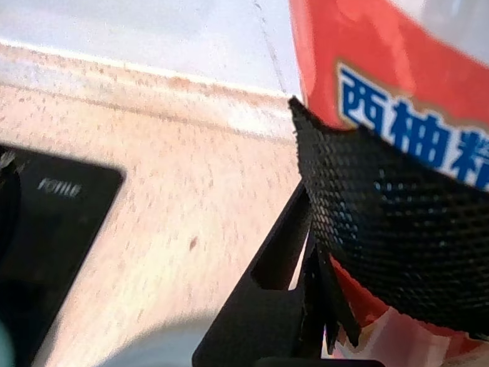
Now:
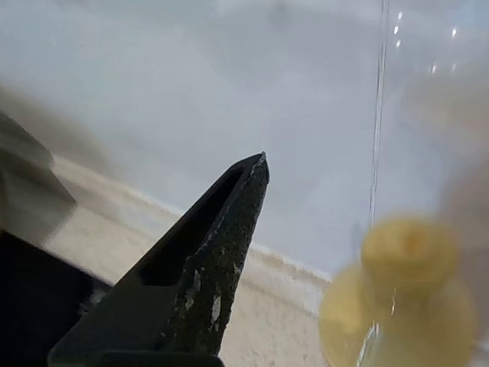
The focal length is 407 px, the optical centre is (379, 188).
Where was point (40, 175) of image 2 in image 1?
out of view
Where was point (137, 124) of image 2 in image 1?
out of view
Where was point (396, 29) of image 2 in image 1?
out of view
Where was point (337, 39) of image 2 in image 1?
out of view
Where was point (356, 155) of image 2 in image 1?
out of view
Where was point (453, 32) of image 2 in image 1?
out of view
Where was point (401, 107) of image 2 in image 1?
out of view
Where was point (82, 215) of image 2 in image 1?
out of view
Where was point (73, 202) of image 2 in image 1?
out of view
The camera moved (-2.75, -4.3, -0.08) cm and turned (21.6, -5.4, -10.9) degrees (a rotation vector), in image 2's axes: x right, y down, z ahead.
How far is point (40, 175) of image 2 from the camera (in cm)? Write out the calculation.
Match in image 1: out of view, so can't triangulate
Depth by eye ≈ 40.8 cm
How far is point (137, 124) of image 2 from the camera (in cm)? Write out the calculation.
Match in image 1: out of view, so can't triangulate
Depth by eye ≈ 31.1 cm
